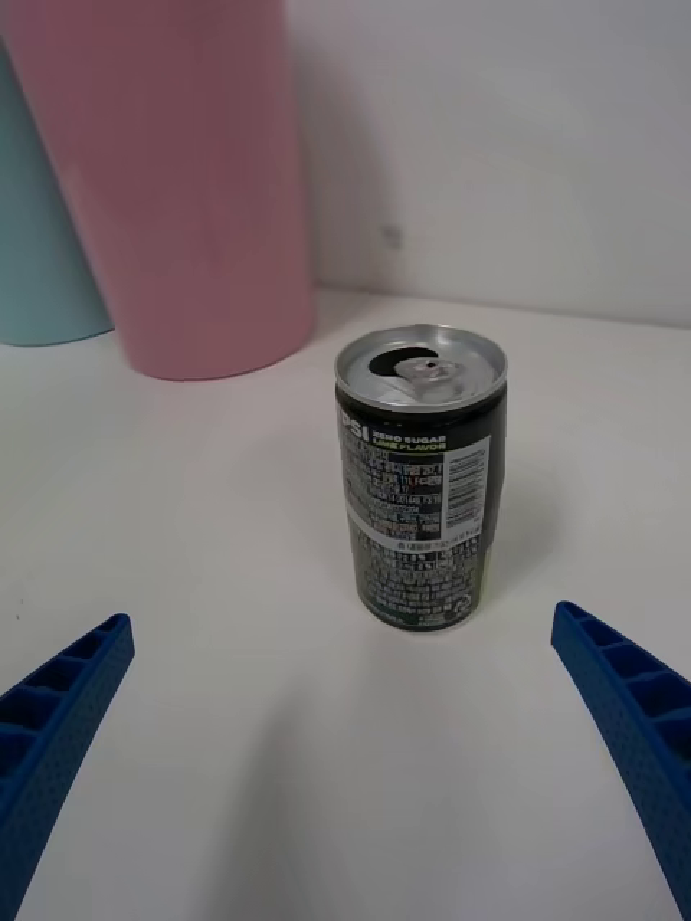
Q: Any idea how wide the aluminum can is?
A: About 5.3 cm.
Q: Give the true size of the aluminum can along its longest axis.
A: About 11.2 cm.
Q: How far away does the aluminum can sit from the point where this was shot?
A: About 16.8 cm.
